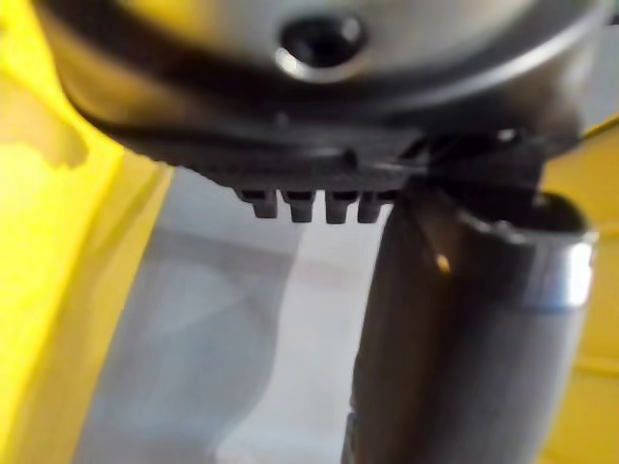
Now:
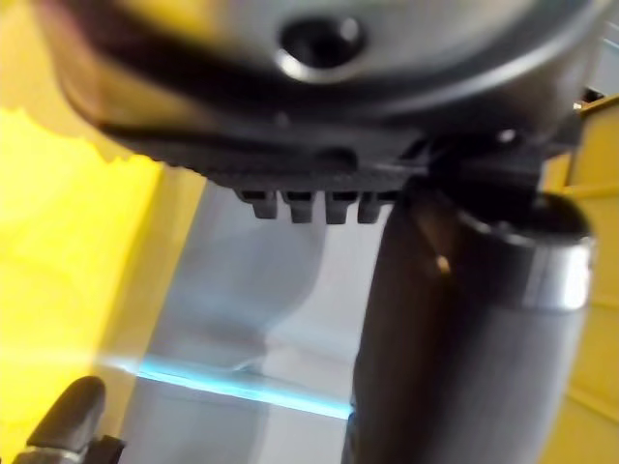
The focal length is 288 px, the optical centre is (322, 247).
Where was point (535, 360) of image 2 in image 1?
moved
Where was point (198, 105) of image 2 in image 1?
on the gripper
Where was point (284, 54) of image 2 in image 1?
moved
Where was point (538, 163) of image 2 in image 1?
on the gripper
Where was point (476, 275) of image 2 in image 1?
on the gripper
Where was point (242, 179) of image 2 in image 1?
on the gripper
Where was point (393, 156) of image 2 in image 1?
on the gripper
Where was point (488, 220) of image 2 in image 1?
on the gripper
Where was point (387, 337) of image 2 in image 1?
on the gripper
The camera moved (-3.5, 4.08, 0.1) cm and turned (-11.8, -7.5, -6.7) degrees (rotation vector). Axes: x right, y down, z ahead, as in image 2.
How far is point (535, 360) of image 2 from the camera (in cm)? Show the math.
Same point in image 1: it moved, so can't triangulate
Depth ≈ 4.6 cm
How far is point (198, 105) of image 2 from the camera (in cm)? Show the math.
Same point in image 1: it moves with the camera, so can't triangulate
Depth ≈ 4.5 cm
